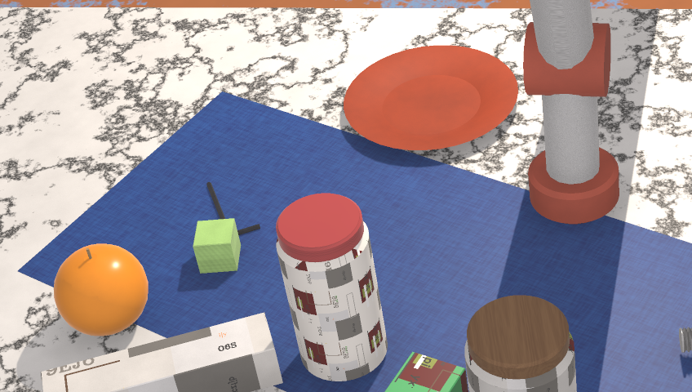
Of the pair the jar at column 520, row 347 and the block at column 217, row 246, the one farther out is the block.
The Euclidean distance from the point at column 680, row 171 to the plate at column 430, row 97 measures 0.3 m.
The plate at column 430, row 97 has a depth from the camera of 1.4 m.
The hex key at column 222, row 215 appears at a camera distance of 1.3 m.
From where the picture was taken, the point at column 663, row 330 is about 1.2 m away.
